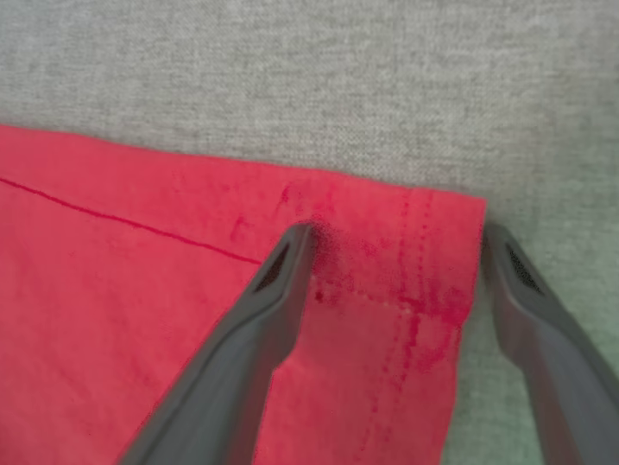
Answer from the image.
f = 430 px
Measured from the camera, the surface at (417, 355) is 97 millimetres away.
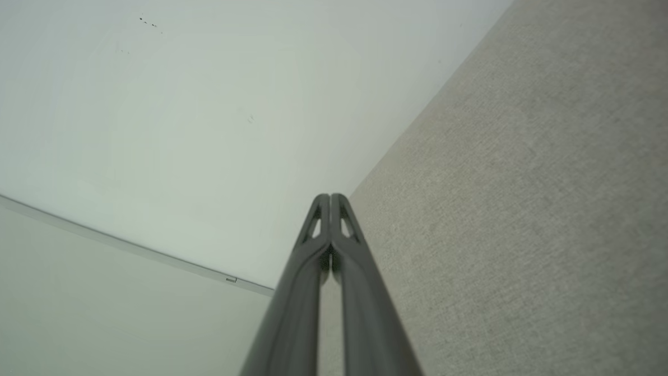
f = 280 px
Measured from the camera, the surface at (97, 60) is 575 millimetres away.
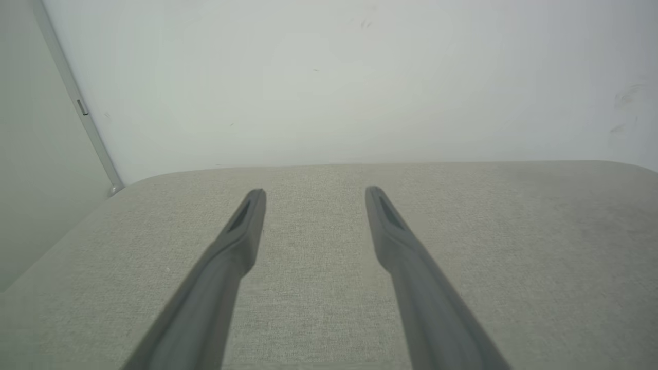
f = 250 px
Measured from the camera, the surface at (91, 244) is 315 millimetres away.
